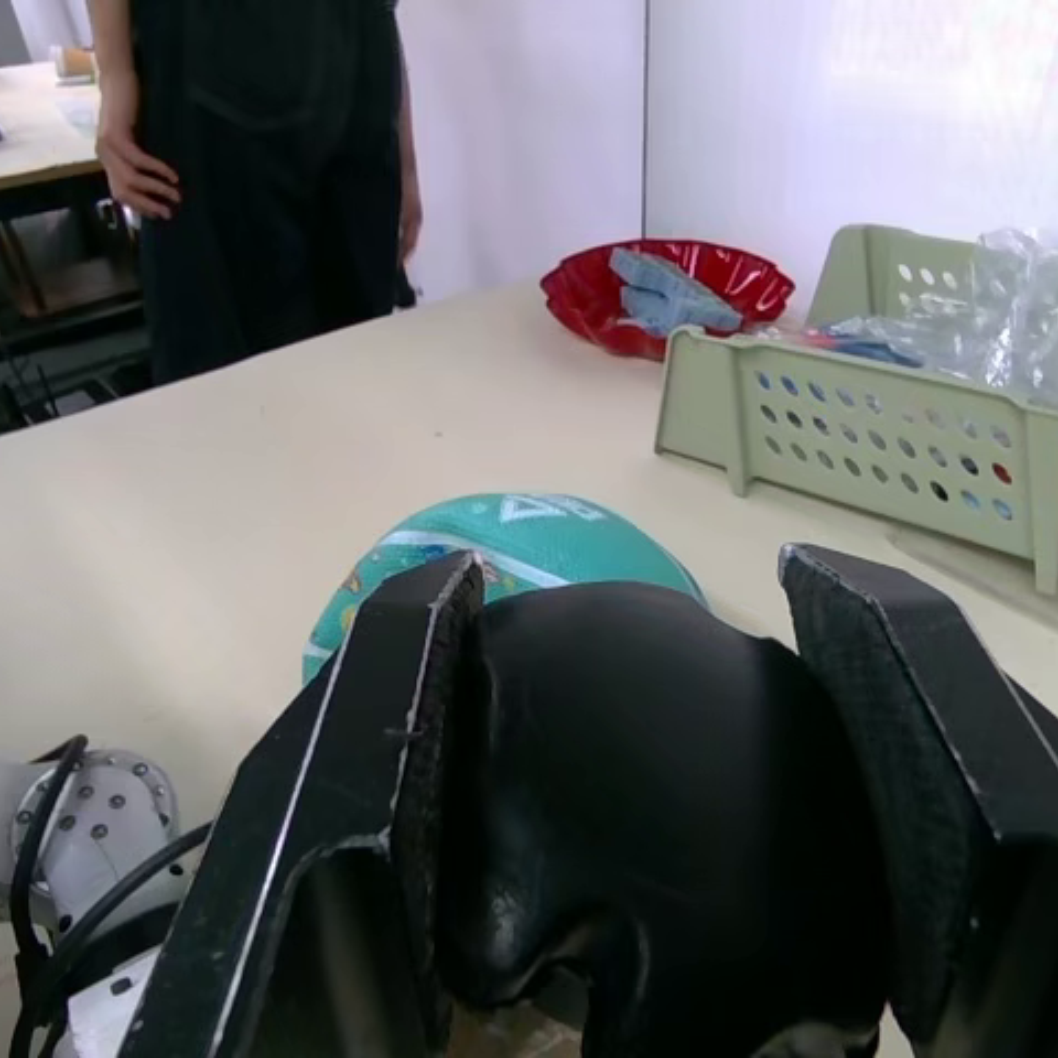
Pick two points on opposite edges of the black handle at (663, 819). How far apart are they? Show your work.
Physical size ~ 3.5 cm
Edge pixels: (448, 819), (871, 819)
Apparent size = 871 - 448 = 423 px
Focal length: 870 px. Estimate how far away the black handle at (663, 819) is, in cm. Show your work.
Depth = focal length * physical size / apparent size = 870 * 3.5 / 423 = 7.2 cm
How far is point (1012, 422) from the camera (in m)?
0.47
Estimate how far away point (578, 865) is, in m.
0.06
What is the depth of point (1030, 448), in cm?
46.8
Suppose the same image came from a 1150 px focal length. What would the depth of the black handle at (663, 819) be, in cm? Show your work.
Depth = focal length * physical size / apparent size = 1150 * 3.5 / 423 = 9.5 cm
